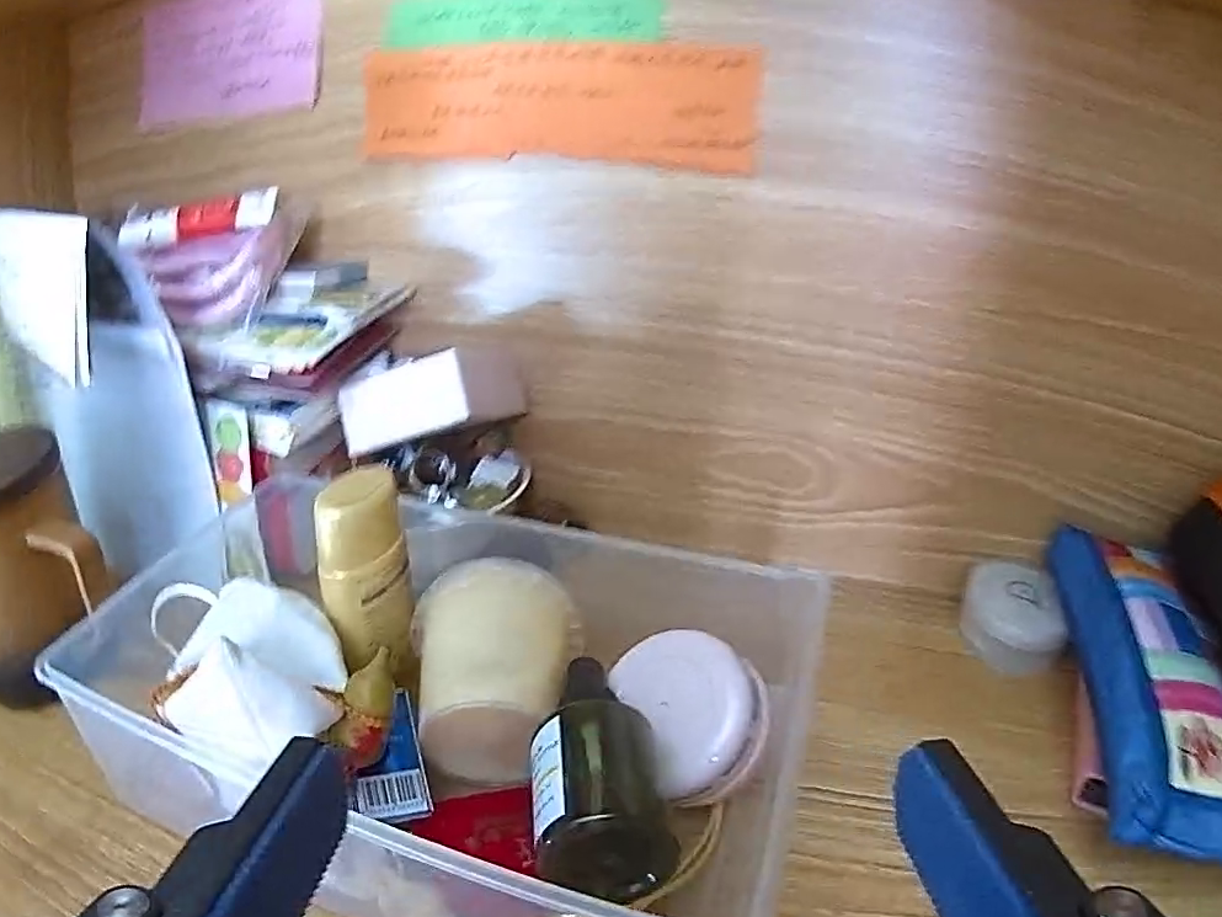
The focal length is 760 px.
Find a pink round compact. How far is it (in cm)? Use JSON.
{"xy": [690, 709], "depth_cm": 25.4}
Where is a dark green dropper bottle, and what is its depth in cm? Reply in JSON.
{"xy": [598, 777], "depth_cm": 20.6}
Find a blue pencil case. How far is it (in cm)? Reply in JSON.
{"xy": [1170, 705], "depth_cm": 23.9}
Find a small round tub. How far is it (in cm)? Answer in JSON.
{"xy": [1010, 613], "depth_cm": 35.2}
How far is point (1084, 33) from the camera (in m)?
0.240
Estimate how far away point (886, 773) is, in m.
0.299
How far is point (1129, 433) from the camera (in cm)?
33.2
